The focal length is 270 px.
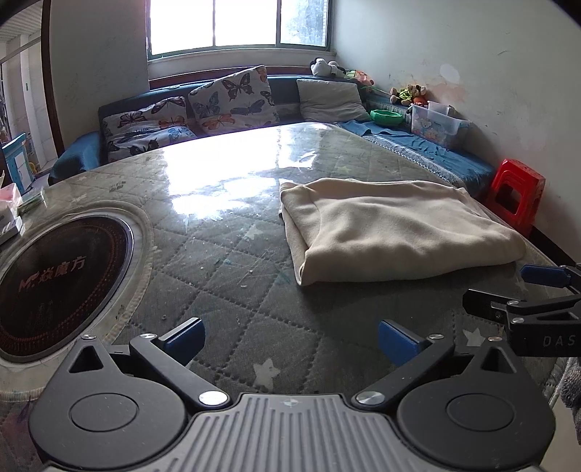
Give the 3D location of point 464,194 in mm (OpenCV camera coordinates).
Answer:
(254, -90, 330)

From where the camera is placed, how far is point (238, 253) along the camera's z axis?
248mm

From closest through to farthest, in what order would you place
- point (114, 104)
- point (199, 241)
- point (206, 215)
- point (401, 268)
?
point (401, 268) < point (199, 241) < point (206, 215) < point (114, 104)

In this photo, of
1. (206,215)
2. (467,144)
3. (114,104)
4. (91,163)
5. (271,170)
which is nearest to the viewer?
(206,215)

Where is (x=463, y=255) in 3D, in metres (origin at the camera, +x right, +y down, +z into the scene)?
(0.165, -0.001, 0.221)

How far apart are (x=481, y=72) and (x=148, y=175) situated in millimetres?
2148

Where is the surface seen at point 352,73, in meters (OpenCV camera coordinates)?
(0.590, -1.774, 2.139)

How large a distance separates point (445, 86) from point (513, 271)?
212.1 cm

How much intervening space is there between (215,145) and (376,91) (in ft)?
7.430

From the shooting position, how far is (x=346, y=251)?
0.204 metres

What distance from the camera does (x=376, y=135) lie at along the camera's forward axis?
1649 millimetres

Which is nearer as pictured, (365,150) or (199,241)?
(199,241)

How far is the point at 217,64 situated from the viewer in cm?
207.6

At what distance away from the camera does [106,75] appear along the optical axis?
1263 millimetres

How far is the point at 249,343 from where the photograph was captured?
0.178 meters

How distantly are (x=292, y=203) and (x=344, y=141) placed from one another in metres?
0.337

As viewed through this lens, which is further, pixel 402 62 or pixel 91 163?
pixel 402 62

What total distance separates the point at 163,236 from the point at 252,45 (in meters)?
2.919

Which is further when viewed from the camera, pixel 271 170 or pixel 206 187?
pixel 271 170

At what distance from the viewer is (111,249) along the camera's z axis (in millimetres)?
251

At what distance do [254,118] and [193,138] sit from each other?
501 millimetres

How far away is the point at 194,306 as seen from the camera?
0.655 feet

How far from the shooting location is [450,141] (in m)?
1.541
